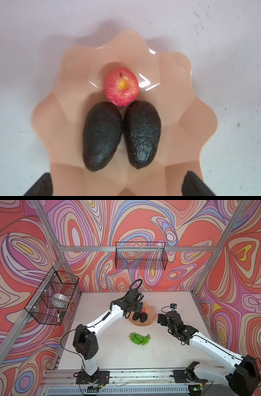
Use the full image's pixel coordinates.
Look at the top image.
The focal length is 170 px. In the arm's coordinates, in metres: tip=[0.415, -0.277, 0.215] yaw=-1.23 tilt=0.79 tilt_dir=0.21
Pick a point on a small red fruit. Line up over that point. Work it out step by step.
Small red fruit: pixel (121, 87)
Spot straight below the gripper: (98, 160)
Error right in the picture: about 0.032 m
Error up in the picture: about 0.100 m
Picture right, in the arm's axes = (cos(yaw), sin(yaw)) = (cos(-1.23), sin(-1.23)) = (0.334, -0.942)
Picture up, in the arm's axes = (-sin(yaw), cos(yaw)) = (0.942, 0.334)
Move = error right * picture right + error up * picture up = 0.032 * (0.334, -0.942) + 0.100 * (0.942, 0.334) = (0.105, 0.003) m
Goal = tip + move = (0.415, -0.277) + (0.105, 0.003) = (0.520, -0.274) m
Length of the move = sqrt(0.105^2 + 0.003^2) = 0.105 m
Lined up before the move (within 0.02 m)? 0.105 >= 0.02, so no
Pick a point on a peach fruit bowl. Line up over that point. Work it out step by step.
Peach fruit bowl: pixel (202, 120)
Spot straight below the gripper: (98, 160)
Error right in the picture: about 0.163 m
Error up in the picture: about 0.054 m
Picture right, in the arm's axes = (cos(yaw), sin(yaw)) = (cos(-1.23), sin(-1.23)) = (0.334, -0.942)
Picture up, in the arm's axes = (-sin(yaw), cos(yaw)) = (0.942, 0.334)
Move = error right * picture right + error up * picture up = 0.163 * (0.334, -0.942) + 0.054 * (0.942, 0.334) = (0.105, -0.136) m
Goal = tip + move = (0.415, -0.277) + (0.105, -0.136) = (0.520, -0.413) m
Length of the move = sqrt(0.105^2 + (-0.136)^2) = 0.172 m
Lined up before the move (within 0.02 m)? 0.172 >= 0.02, so no
